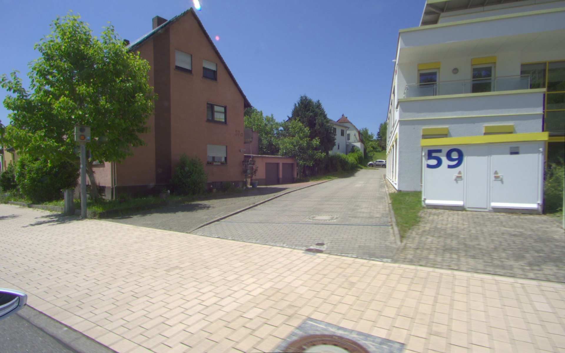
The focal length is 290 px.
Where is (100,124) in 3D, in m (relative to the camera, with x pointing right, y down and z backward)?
(-7.38, -2.23, -11.72)

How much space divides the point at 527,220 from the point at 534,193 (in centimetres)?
110

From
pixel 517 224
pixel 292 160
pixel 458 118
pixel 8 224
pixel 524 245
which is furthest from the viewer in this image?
pixel 292 160

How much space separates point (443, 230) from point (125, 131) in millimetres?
12967

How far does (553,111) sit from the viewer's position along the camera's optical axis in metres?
14.2

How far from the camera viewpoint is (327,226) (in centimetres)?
744

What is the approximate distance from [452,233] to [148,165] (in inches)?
598

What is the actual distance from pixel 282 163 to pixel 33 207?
20.4 meters

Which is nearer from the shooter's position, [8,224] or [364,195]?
[8,224]

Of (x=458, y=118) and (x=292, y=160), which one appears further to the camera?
(x=292, y=160)

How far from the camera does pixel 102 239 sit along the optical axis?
709 centimetres

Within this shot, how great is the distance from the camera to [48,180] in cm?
1481

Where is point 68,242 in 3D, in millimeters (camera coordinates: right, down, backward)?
(-5077, 1376, -6847)

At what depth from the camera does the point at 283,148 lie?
31176 mm

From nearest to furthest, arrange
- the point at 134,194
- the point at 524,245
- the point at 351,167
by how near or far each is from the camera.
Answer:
1. the point at 524,245
2. the point at 134,194
3. the point at 351,167

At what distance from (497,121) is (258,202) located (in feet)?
36.0

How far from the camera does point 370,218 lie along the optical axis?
8528 millimetres

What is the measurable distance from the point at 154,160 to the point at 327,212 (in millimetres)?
11386

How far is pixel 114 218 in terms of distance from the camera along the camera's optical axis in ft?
33.7

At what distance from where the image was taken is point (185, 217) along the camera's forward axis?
9974 millimetres

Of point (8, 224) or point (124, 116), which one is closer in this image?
point (8, 224)

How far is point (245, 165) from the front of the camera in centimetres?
2251

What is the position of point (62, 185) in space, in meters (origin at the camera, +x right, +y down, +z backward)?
(-11.71, 0.18, -15.38)
